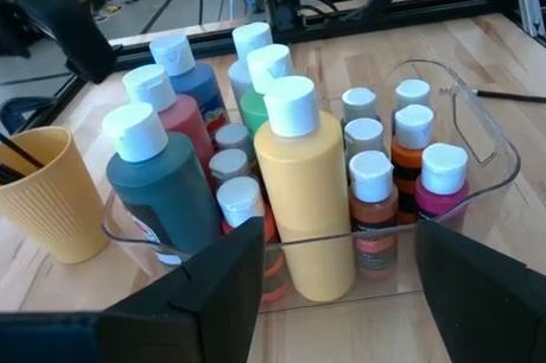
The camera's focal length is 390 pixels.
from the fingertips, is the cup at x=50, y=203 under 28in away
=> Yes.
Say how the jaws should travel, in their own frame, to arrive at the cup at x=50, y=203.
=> Left by 8.4in, down by 3.0in, forward by 7.0in.
